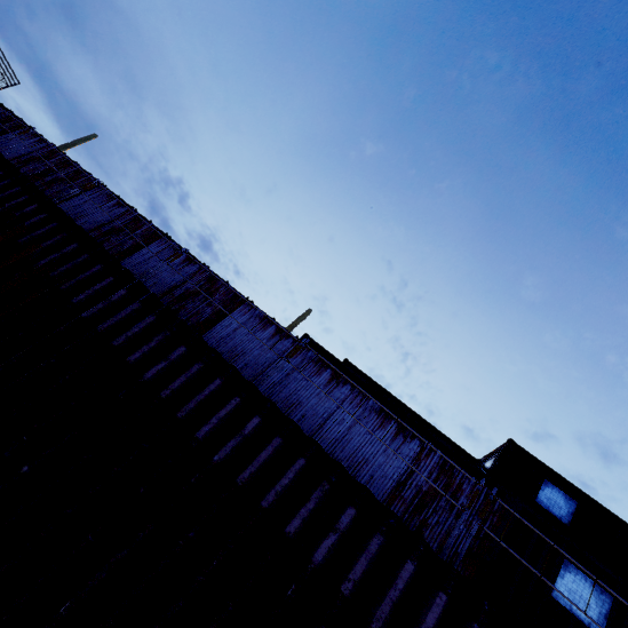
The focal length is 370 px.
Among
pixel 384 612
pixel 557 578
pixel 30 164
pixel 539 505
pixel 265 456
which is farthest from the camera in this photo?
pixel 30 164

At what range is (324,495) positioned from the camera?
553cm

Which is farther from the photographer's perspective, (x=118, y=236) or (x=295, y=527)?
(x=118, y=236)

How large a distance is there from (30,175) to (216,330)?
10545 mm

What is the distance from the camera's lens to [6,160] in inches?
397

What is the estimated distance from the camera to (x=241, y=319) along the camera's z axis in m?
10.3

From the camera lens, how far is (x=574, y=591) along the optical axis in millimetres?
7011

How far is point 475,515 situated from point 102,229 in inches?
524

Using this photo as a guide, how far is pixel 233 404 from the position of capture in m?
6.27

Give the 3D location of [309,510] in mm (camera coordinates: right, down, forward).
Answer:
(-68, 2856, 5389)

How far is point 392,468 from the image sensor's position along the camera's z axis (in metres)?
8.13

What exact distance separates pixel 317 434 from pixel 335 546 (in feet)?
11.0

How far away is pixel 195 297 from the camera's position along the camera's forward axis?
1064cm

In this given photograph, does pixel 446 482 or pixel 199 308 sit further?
pixel 199 308

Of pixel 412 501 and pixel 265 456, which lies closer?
pixel 265 456

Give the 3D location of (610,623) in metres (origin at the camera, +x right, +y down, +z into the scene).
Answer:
(5.33, 5.58, 6.75)

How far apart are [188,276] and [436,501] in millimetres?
8826

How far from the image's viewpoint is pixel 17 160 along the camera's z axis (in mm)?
14255

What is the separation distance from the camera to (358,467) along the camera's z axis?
319 inches

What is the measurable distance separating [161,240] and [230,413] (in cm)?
790

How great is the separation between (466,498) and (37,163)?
1831cm

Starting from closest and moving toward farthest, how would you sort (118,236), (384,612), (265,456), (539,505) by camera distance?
(384,612)
(265,456)
(539,505)
(118,236)

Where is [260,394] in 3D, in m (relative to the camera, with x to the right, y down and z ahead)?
(-0.95, 1.42, 6.52)
